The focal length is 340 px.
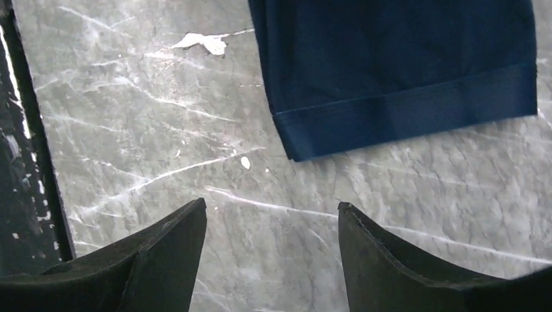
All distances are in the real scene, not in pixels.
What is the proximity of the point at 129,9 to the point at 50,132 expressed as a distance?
10.1 cm

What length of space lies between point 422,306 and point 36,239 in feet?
0.90

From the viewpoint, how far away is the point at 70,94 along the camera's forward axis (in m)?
0.23

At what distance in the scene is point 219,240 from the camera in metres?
0.24

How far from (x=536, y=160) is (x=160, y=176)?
0.25m

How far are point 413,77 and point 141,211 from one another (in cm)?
20.1

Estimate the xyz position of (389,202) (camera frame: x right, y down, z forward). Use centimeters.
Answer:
(7.7, 3.2, 22.8)

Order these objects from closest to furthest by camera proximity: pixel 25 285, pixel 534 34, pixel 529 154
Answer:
pixel 25 285, pixel 534 34, pixel 529 154

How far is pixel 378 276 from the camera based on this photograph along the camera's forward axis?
0.270 feet

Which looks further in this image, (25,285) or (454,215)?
(454,215)

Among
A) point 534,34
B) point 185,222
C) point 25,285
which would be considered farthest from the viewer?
point 534,34

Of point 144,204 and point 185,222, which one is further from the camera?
point 144,204

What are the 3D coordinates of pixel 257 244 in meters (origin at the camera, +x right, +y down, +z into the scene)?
(-0.013, 0.062, 0.236)

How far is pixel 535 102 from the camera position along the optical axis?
206 mm

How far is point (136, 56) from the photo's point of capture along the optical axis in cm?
23.0

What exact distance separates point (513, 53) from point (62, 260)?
330 mm

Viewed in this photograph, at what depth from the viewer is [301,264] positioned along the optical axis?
9.26 inches

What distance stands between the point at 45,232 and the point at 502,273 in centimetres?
32.3

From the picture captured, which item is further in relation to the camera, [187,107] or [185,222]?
[187,107]

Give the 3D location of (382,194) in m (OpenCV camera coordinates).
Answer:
(0.072, 0.026, 0.228)

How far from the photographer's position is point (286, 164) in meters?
0.23

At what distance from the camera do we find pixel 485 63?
20.5cm

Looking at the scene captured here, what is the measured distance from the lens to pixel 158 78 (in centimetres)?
23.0
